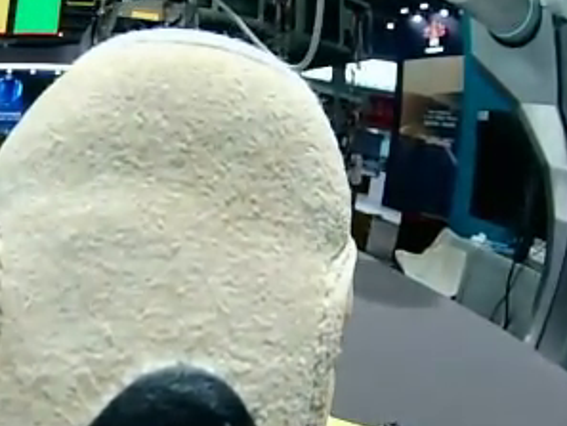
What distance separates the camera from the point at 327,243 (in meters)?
0.067

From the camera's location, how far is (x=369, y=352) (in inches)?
9.74

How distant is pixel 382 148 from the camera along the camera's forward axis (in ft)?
16.377

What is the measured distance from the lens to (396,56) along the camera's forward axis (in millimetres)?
4711

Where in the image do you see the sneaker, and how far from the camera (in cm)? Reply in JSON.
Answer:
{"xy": [155, 245], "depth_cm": 5.4}

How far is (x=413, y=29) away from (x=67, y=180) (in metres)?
5.163

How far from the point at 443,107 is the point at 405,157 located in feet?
2.658

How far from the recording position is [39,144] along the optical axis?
5.2 centimetres

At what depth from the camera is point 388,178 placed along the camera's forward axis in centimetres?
494.2

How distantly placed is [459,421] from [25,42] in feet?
19.113

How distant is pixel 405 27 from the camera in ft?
14.748

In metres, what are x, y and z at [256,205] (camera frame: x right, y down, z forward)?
(-0.004, -0.001, 0.062)

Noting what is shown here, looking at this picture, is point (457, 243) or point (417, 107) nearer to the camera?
point (457, 243)

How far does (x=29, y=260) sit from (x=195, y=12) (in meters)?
2.400

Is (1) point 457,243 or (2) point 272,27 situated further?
(2) point 272,27

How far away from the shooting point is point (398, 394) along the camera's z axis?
7.96 inches

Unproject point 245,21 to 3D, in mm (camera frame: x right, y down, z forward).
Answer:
(-155, -1168, 2295)

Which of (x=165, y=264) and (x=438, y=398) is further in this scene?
(x=438, y=398)
